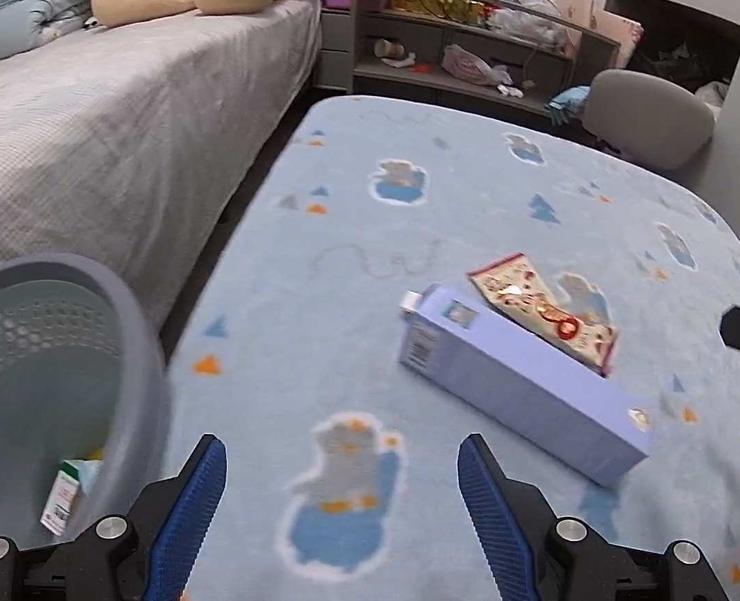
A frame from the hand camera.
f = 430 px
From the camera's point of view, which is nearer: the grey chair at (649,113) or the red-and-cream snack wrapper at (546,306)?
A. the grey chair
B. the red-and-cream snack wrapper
B
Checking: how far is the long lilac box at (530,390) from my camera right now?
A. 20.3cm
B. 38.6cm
A
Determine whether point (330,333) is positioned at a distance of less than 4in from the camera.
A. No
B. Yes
A
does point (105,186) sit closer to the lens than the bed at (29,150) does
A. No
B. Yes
A
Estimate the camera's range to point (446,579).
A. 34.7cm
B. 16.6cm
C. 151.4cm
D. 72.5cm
B
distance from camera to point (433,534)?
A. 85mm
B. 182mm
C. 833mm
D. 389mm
B
